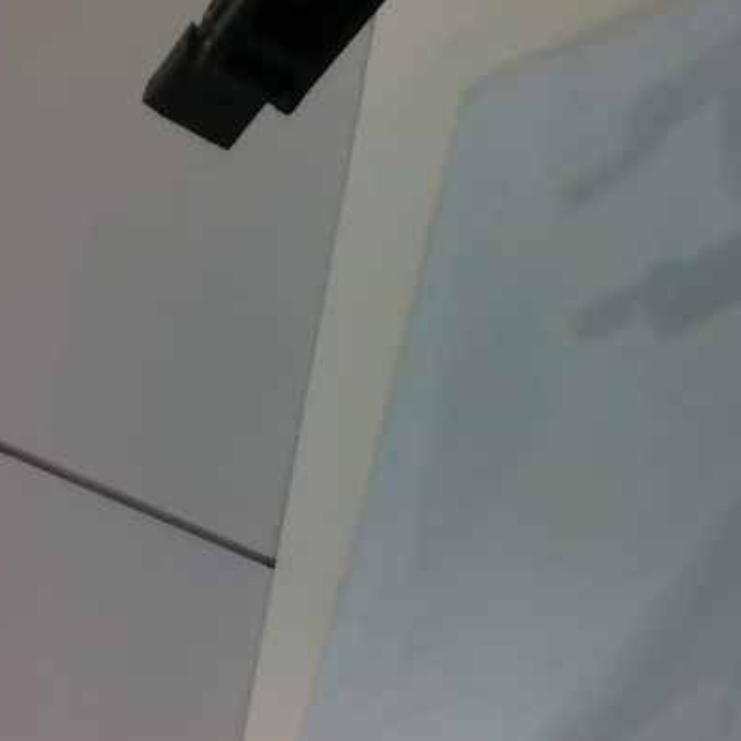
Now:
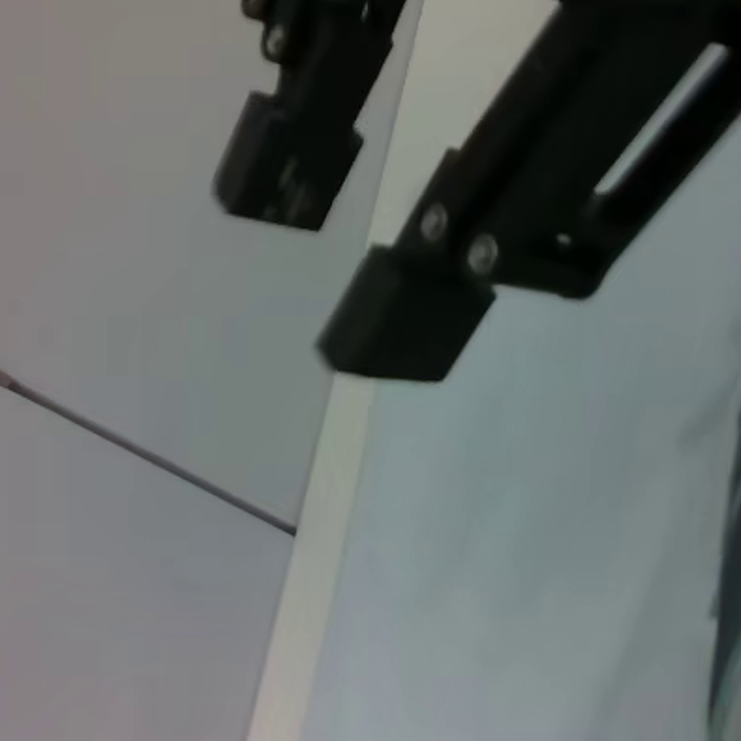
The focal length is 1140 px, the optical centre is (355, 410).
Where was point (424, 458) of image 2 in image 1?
[403, 484]
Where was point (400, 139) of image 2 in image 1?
[360, 153]
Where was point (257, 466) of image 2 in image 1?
[232, 499]
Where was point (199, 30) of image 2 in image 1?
[149, 53]
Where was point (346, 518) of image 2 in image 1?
[325, 548]
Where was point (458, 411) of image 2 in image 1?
[435, 435]
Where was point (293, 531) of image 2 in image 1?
[272, 564]
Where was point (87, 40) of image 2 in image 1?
[33, 69]
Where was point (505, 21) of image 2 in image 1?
[462, 29]
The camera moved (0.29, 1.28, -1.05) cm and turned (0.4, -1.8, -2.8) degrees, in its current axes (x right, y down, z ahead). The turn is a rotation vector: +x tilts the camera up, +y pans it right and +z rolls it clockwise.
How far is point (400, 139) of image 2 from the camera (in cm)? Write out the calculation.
Same point in image 1: (360, 153)
Lens distortion: small
Corrected for the turn = (360, 153) rotated by (-0.4, 1.8, 2.8) degrees = (408, 163)
Disparity in y = 163 - 139 = 24 px
Pixels from centre = 163 - 410 = -247 px
Depth = (focal length * move down - pixels from centre * move ahead) / disparity = (1140 * 1.28 - (-247) * (-1.05)) / 24 = (1459.2 - 259.35) / 24 = 1199.85 / 24 = 50.0 cm
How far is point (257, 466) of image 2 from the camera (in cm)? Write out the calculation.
Same point in image 1: (232, 499)
Lens distortion: small
Corrected for the turn = (232, 499) rotated by (-0.4, 1.8, 2.8) degrees = (264, 502)
Disparity in y = 502 - 466 = 36 px
Pixels from centre = 502 - 410 = 92 px
Depth = (focal length * move down - pixels from centre * move ahead) / disparity = (1140 * 1.28 - 92 * (-1.05)) / 36 = (1459.2 - (-96.6)) / 36 = 1555.8 / 36 = 43.2 cm
